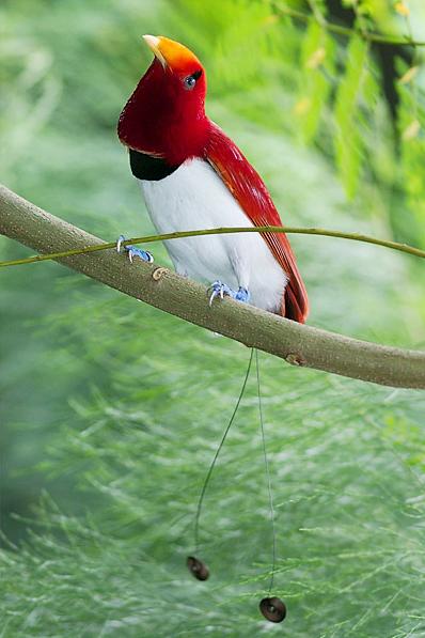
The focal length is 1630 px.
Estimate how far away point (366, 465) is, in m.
0.948
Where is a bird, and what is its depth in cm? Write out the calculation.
Position in the image: (205, 189)
Edge pixels: (143, 37), (299, 322)
Span in the image = sqrt((299 - 143)^2 + (322 - 37)^2) = 325 px
Physical span: about 14.5 cm
Depth = focal length * physical span / span in the image = 1630 * 14.5 / 325 = 72.7 cm
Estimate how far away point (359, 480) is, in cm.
96.7
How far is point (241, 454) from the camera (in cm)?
97.7
